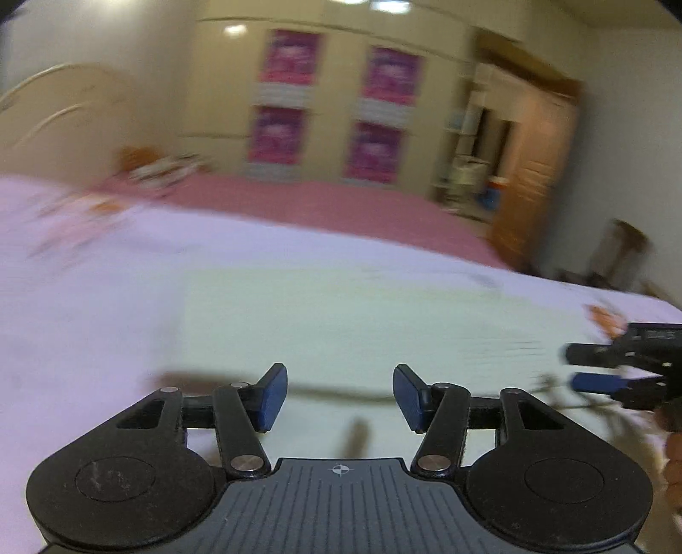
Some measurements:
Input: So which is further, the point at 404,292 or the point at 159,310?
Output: point at 404,292
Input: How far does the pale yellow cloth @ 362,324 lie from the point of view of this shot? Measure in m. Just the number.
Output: 0.249
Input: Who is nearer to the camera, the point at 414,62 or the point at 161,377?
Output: point at 161,377
